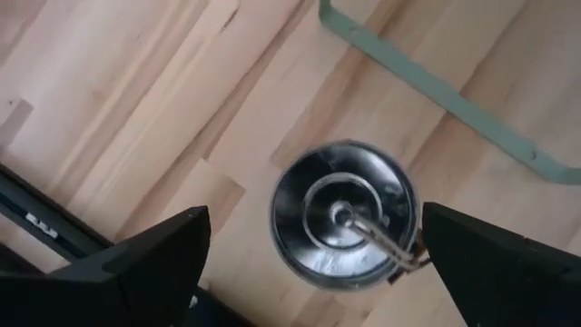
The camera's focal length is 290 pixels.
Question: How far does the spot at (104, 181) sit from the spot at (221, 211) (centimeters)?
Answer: 10.1 cm.

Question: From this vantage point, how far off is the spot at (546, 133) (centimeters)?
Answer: 23.5 cm.

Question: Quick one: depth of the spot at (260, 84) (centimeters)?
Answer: 24.0 cm.

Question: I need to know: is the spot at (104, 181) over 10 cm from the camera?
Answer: Yes.

